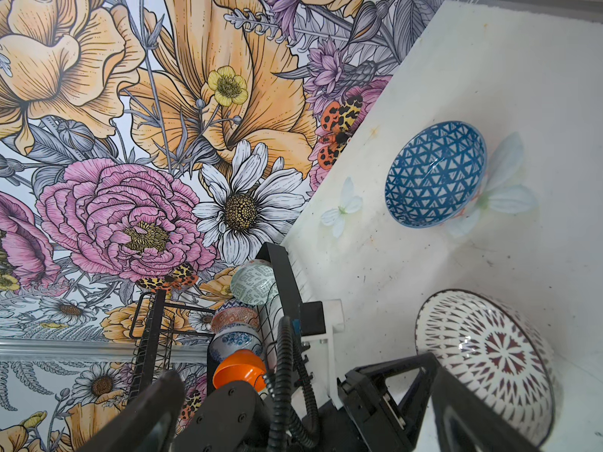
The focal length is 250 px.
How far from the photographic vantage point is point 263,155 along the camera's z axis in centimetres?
54.2

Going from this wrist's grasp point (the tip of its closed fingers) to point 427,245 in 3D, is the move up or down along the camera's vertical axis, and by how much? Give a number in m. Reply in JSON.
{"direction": "up", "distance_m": 0.030}

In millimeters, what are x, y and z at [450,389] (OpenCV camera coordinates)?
(48, 49, 79)

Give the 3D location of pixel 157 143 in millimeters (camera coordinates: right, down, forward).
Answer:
(-267, -141, 482)

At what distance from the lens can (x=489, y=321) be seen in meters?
0.233

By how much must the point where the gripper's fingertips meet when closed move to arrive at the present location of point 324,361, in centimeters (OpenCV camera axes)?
(2.0, 6.6, 14.2)

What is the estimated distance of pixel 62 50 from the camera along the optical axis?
1.245ft

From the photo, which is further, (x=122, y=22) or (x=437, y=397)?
(x=122, y=22)

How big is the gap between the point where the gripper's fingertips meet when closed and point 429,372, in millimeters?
197

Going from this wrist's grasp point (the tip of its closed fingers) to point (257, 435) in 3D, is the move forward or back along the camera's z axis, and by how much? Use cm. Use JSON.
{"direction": "forward", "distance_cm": 7.6}

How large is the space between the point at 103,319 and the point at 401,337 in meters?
0.843

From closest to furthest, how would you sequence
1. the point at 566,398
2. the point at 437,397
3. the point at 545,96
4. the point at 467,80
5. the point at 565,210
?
the point at 437,397 < the point at 566,398 < the point at 565,210 < the point at 545,96 < the point at 467,80

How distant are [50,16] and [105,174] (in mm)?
225

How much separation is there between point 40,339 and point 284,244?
766 millimetres

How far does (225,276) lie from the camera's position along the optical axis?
2.454 feet

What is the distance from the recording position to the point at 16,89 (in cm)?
39.4

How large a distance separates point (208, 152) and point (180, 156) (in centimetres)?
5.3

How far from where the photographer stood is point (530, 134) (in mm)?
267

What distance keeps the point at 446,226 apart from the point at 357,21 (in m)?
0.351

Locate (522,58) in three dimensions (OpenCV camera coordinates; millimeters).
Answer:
(256, -180, 295)

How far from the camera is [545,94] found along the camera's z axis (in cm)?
26.7

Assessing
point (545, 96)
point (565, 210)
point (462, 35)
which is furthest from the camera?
point (462, 35)

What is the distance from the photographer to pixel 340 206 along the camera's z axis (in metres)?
0.506

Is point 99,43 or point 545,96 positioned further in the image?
point 99,43

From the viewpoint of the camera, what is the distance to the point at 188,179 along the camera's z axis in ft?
1.768

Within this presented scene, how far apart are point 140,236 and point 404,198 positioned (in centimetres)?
58.1

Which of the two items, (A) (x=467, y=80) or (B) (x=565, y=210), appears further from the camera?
(A) (x=467, y=80)
